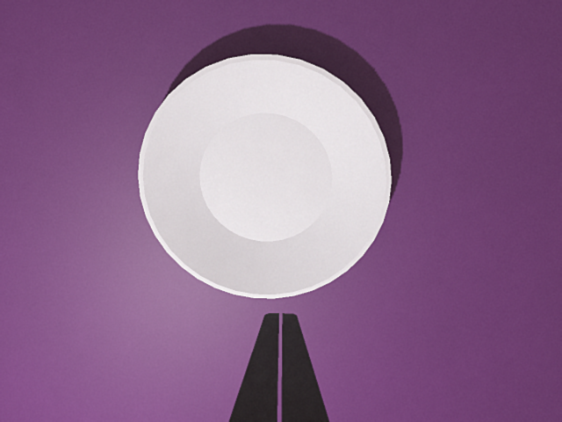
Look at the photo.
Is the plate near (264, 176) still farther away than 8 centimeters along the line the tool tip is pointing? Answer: yes
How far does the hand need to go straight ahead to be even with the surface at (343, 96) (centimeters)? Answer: 14.5 centimeters
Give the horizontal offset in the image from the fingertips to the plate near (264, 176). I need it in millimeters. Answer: 12 millimeters to the left
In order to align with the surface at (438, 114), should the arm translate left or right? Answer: right
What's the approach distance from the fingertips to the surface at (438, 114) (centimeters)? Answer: 16.6 centimeters
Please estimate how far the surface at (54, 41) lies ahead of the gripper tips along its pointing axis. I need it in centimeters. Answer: 17.0 centimeters
